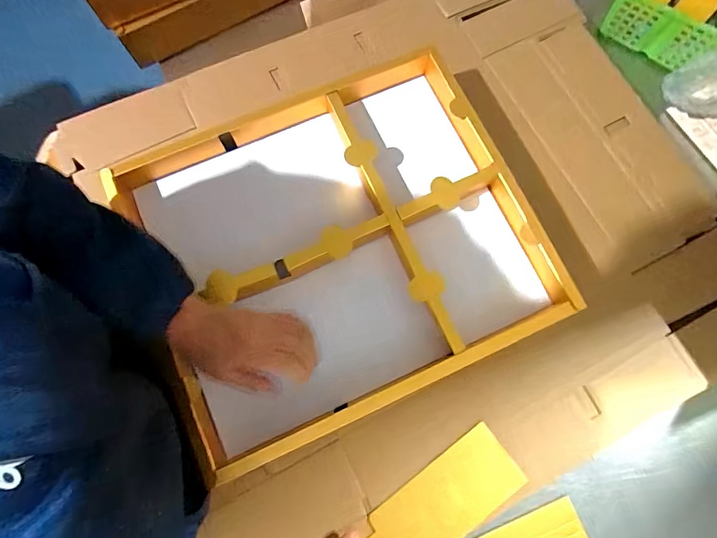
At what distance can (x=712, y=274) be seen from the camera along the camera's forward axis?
54.5cm

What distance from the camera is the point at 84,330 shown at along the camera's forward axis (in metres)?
0.30

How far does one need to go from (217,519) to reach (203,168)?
0.43m

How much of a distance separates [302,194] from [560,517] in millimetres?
566

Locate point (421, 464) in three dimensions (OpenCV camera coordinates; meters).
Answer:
(0.075, 0.236, 0.486)

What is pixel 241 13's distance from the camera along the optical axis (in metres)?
0.71

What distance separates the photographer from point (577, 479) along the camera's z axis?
1.889 ft

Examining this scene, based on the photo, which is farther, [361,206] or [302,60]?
[302,60]

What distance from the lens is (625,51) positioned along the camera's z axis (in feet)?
2.44

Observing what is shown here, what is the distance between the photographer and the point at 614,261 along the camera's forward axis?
0.55 meters

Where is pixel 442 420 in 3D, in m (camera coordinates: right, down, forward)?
(0.105, 0.190, 0.503)

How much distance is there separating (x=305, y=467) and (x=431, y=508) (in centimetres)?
15.8

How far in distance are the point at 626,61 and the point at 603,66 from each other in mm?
216

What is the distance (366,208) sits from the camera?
0.51 meters

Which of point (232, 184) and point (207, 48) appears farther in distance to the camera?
point (207, 48)

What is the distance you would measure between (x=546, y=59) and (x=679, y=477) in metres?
0.64

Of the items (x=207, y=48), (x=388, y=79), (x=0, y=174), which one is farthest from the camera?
(x=207, y=48)

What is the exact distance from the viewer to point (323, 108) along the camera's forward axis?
52.8cm

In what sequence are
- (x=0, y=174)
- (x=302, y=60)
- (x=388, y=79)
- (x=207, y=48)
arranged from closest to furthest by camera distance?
(x=0, y=174)
(x=388, y=79)
(x=302, y=60)
(x=207, y=48)

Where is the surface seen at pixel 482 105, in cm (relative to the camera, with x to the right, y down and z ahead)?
(18.3, -24.2, 59.6)

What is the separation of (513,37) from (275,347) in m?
0.59

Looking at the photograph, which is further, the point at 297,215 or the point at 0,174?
the point at 297,215

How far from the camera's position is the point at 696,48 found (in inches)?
25.45
